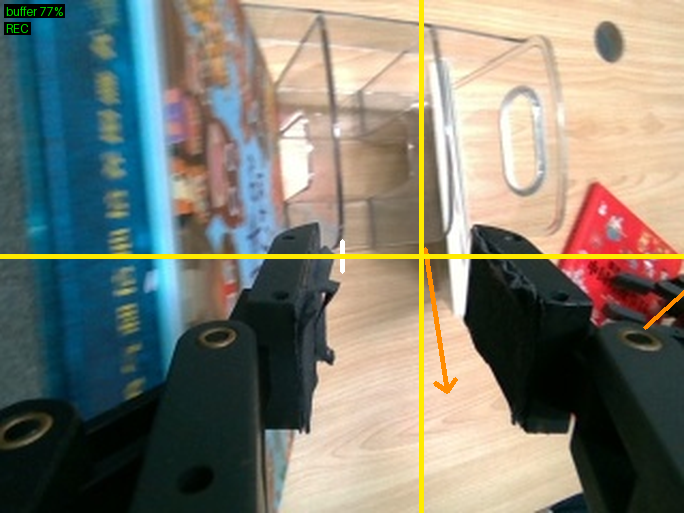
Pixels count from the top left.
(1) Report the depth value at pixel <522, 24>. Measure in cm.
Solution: 49.7
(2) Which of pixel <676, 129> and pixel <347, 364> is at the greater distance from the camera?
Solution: pixel <676, 129>
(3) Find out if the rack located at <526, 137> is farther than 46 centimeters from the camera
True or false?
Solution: False
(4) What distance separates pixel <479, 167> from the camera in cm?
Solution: 39.2
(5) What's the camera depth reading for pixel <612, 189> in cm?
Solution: 54.5
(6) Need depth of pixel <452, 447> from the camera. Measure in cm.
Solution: 45.4
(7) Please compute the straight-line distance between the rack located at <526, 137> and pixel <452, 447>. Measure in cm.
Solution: 30.0
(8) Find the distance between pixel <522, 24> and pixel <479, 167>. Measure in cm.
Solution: 22.0
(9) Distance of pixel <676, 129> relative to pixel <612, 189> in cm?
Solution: 14.9
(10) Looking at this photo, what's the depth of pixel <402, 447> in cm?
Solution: 43.4
